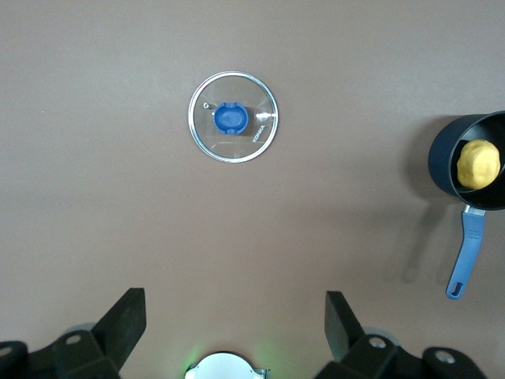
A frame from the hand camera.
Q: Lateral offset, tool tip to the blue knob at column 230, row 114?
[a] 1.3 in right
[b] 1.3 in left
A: [b] 1.3 in left
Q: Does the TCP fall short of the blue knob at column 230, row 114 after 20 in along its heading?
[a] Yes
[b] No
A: [b] No
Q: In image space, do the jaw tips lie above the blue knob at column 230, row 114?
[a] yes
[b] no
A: [b] no
